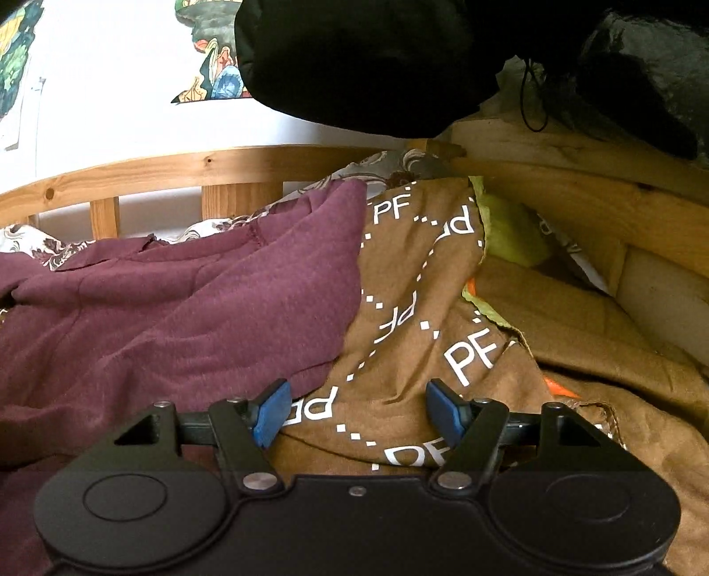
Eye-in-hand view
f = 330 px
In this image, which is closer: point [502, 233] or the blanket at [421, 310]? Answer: The blanket at [421, 310].
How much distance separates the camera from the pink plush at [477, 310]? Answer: This image doesn't seem to have a pink plush in it.
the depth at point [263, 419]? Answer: Roughly 10.0 centimeters.
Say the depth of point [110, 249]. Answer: Roughly 33.5 centimeters.
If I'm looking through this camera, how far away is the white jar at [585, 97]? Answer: There isn't a white jar in this view.
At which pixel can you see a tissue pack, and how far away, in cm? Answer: I can't spot any tissue pack.
